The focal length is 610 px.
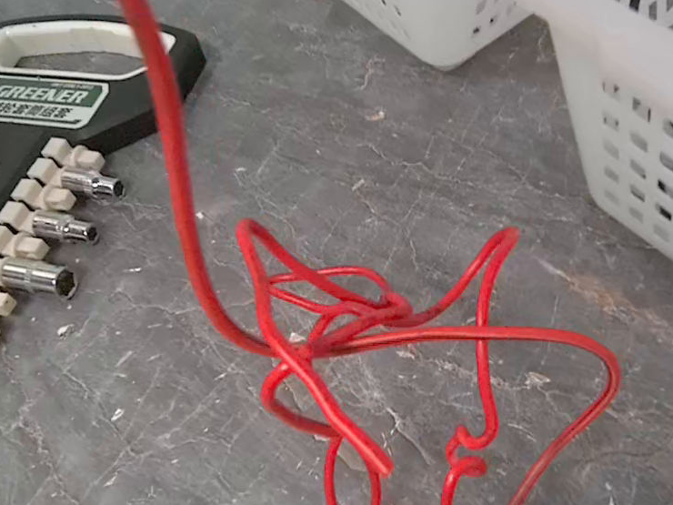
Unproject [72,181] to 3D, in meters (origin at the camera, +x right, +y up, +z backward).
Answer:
(-0.115, 0.029, -0.289)

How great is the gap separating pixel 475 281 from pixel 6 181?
209 mm

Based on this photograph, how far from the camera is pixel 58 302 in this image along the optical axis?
0.264 metres

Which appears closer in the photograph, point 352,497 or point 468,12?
point 352,497

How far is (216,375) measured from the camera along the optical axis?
22.8 centimetres

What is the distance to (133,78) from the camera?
0.315 metres

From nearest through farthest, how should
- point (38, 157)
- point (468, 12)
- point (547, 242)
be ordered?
point (547, 242) < point (468, 12) < point (38, 157)

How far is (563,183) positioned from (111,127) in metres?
0.206

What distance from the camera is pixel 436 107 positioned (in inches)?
11.16

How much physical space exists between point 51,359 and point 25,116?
0.412ft

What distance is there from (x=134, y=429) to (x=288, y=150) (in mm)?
130

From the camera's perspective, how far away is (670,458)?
0.176 meters

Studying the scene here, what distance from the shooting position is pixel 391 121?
284 millimetres

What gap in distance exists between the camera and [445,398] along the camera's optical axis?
0.203 metres

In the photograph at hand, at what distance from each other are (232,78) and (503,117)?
0.140 metres

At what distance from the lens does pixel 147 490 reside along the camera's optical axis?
20.8 cm

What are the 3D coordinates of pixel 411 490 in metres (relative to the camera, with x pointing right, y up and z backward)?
(0.024, -0.071, -0.189)

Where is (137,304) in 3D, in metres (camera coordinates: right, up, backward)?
(-0.078, -0.020, -0.254)

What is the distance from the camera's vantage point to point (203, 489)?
0.672 ft

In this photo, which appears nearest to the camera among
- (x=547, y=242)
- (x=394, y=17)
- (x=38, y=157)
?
(x=547, y=242)

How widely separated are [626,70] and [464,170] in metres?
0.130

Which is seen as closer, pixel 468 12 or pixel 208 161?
pixel 468 12

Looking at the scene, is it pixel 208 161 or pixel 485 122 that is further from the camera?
pixel 208 161
